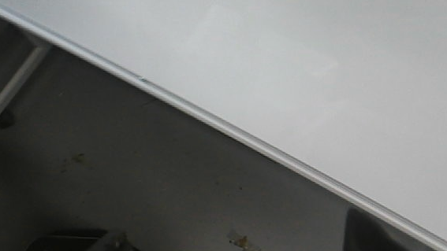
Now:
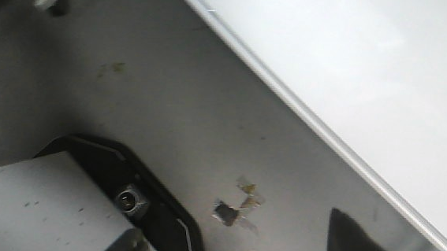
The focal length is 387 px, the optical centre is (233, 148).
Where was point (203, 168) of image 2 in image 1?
[190, 233]
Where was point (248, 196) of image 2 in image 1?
[243, 249]
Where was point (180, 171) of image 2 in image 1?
[168, 243]
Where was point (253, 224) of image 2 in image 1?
out of view
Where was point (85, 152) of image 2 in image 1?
[66, 248]
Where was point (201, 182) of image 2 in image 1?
[192, 248]
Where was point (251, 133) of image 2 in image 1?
[230, 185]
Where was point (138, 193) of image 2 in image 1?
out of view
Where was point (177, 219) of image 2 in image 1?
out of view
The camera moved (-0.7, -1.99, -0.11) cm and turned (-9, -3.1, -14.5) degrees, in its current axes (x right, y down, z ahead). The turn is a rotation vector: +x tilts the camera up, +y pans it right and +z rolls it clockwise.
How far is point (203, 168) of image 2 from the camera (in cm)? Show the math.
In image 1: (190, 233)
Lens distortion: small
Corrected for the turn = (190, 233) rotated by (9, 3.1, 14.5) degrees = (200, 161)
Disparity in y = 161 - 168 = -7 px, too small to triangulate
Estimated depth: about 106.0 cm
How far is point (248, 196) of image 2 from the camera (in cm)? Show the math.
In image 1: (243, 249)
Lens distortion: small
Corrected for the turn = (243, 249) rotated by (9, 3.1, 14.5) degrees = (246, 189)
Disparity in y = 189 - 196 = -7 px, too small to triangulate
Estimated depth: about 104.7 cm
